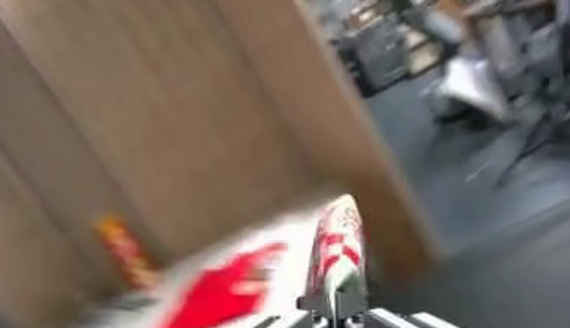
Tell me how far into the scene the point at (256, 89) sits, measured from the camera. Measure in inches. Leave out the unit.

56.1

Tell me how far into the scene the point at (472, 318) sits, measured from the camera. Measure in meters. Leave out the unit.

0.500

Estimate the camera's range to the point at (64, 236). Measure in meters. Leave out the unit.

1.740

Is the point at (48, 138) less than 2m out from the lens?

yes

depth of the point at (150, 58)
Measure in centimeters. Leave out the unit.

136.0

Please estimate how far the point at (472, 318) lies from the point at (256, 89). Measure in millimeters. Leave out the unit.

1038

